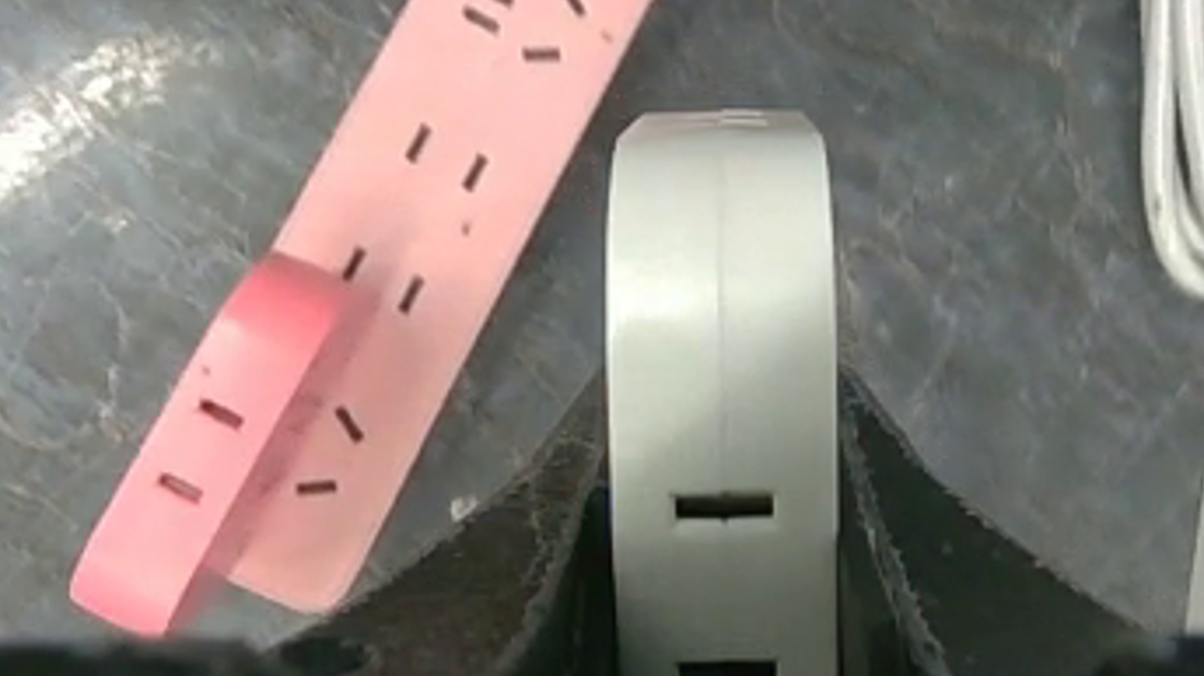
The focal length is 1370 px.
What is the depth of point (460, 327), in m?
0.277
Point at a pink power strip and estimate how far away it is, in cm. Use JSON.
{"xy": [442, 152], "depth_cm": 27.9}
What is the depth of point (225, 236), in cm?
29.6
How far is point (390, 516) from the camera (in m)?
0.298
